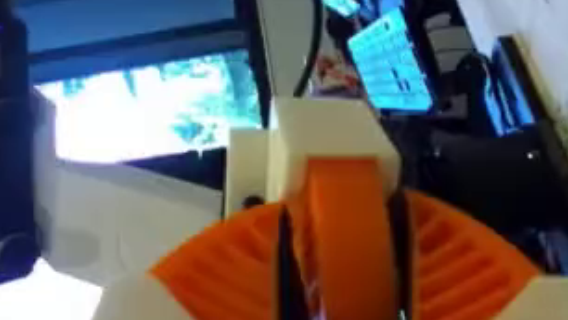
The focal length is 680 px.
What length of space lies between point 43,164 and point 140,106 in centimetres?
385.2

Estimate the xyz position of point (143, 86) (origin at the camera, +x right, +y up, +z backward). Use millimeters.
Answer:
(-825, 435, -4101)

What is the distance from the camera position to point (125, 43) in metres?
4.109

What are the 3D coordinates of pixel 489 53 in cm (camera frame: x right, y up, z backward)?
(15.9, 8.3, -51.5)

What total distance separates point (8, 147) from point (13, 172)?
13 mm

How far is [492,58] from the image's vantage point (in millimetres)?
476

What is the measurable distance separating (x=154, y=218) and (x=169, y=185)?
1.6 cm

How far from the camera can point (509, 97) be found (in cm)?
45.5

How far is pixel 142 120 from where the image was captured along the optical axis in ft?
13.336

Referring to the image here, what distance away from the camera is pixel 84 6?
4201 mm

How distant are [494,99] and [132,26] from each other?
152.99 inches

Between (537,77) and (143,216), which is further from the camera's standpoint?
(537,77)

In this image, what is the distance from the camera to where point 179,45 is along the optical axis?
13.435 feet

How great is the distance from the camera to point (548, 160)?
1.302ft

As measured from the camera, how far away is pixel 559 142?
0.400 metres
